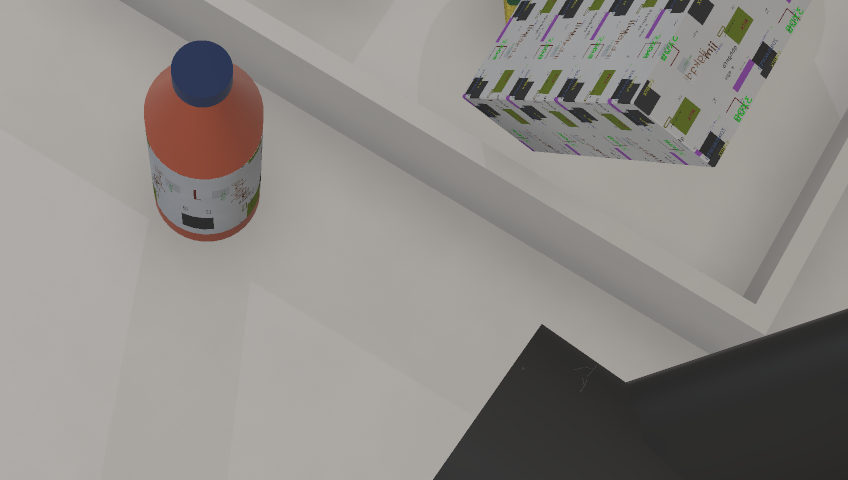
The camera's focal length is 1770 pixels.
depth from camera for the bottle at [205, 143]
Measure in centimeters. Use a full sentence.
The distance from the camera to the bottle at [205, 143] is 89.0 centimeters.
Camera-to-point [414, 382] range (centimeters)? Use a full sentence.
Point [414, 382] lies at roughly 101.7 centimeters from the camera.
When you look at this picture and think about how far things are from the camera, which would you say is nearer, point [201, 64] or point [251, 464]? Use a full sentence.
Comparing point [201, 64] with point [251, 464], the nearer to the camera is point [201, 64].
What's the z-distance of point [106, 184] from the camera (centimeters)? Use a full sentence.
The distance from the camera to point [106, 184] comes out to 103.2 centimeters.
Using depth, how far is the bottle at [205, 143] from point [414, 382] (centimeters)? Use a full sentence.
The vector from the bottle at [205, 143] to point [414, 382] has a length of 21.0 centimeters.
